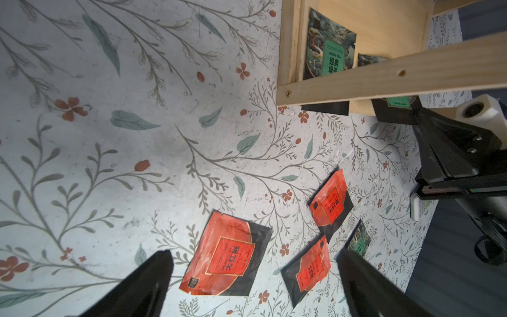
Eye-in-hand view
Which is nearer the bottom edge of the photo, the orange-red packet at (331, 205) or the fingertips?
The fingertips

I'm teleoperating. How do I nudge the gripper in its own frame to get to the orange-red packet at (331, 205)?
Right: 12.0 cm, down: 9.4 cm, forward: 14.9 cm

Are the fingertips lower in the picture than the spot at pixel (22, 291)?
No

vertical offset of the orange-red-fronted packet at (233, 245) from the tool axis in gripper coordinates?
Down: 8.0 cm

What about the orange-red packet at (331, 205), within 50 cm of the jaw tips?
Yes

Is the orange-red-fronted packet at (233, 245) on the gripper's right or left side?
Left

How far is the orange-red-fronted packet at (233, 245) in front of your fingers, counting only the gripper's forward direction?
7.2 cm

